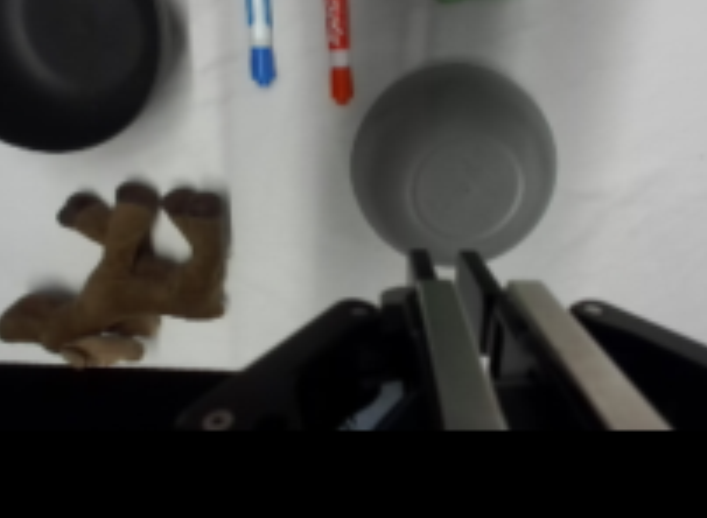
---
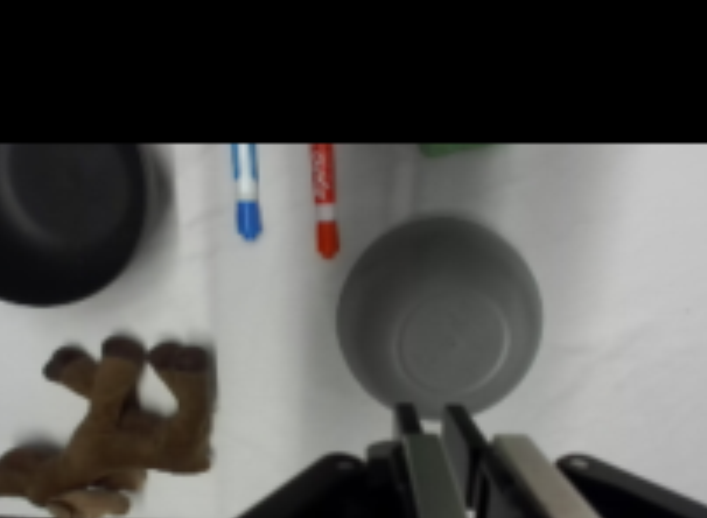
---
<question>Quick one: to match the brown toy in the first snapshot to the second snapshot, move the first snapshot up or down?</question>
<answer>Down</answer>
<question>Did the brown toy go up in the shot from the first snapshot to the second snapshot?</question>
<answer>No</answer>
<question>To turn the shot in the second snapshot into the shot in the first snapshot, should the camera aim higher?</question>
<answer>No</answer>
